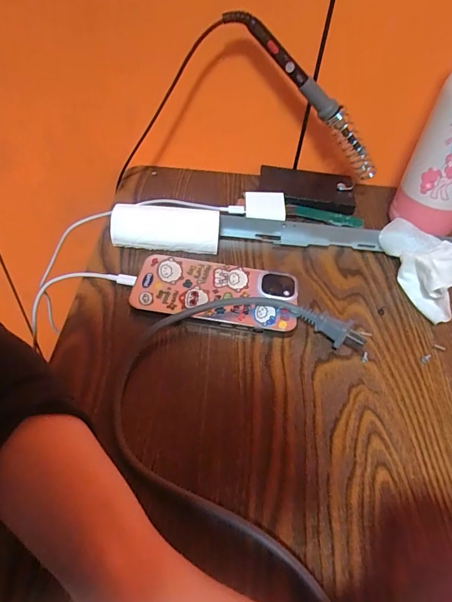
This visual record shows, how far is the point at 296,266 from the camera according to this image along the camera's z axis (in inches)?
15.82

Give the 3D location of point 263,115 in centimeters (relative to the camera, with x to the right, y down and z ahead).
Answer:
(5.5, -27.5, 59.1)

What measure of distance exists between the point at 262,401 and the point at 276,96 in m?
0.431

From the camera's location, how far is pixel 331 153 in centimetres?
48.3

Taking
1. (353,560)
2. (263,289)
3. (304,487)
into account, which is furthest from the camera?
(263,289)

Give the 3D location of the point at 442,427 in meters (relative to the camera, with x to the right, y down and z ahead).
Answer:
(0.160, 0.094, 0.295)

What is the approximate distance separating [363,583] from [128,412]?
17.8cm

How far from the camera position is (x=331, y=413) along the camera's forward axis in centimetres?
29.6

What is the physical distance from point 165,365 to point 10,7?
26.5 cm

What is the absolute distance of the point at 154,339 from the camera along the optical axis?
0.332 meters

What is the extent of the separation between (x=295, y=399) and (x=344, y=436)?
42 mm

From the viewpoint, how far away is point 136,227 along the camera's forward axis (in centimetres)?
38.3

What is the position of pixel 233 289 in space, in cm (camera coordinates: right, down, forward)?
(0.7, -1.1, 36.1)

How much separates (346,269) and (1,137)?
46.8 centimetres

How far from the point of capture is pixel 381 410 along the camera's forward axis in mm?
300

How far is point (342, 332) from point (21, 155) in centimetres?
48.8

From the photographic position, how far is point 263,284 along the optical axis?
1.203ft

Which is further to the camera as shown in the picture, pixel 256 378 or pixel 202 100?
pixel 202 100

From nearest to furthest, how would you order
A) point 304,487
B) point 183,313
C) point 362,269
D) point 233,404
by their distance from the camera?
point 304,487
point 233,404
point 183,313
point 362,269

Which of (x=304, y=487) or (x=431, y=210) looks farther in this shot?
(x=431, y=210)

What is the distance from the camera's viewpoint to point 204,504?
0.238 metres

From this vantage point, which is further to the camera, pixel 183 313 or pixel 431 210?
pixel 431 210

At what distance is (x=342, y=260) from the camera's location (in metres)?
0.411
